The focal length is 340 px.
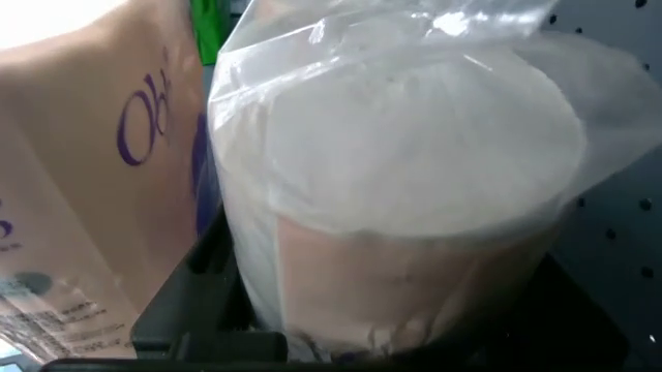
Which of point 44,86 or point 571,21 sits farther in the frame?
point 571,21

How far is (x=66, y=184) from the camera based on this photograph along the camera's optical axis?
0.081m

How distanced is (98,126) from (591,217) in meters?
0.252

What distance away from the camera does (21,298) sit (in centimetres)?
9.5

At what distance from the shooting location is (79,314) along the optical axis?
0.355ft

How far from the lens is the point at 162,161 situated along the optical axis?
11.0 centimetres

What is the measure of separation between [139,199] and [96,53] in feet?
0.144

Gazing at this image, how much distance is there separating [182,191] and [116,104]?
0.156 feet

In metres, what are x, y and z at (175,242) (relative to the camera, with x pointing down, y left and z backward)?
(0.021, 0.060, -0.128)

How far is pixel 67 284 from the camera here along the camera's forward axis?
0.098 m

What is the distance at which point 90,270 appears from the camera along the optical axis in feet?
0.325

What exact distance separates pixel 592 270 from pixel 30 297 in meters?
0.268

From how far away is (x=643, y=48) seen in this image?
0.187 metres

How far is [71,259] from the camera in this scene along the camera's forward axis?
9.3 centimetres

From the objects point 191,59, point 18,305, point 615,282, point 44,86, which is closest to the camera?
point 44,86

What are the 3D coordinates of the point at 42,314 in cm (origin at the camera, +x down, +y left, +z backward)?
(3.9, 9.0, -10.3)

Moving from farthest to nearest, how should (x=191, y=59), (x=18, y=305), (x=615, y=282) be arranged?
1. (x=615, y=282)
2. (x=191, y=59)
3. (x=18, y=305)

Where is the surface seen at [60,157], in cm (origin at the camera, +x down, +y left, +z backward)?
(-0.7, 6.4, -7.8)

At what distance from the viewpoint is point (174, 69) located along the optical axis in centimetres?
11.7

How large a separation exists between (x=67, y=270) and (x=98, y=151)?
0.123ft

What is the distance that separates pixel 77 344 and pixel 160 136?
0.083m

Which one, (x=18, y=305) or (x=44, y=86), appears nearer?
(x=44, y=86)

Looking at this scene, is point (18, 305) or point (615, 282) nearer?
point (18, 305)
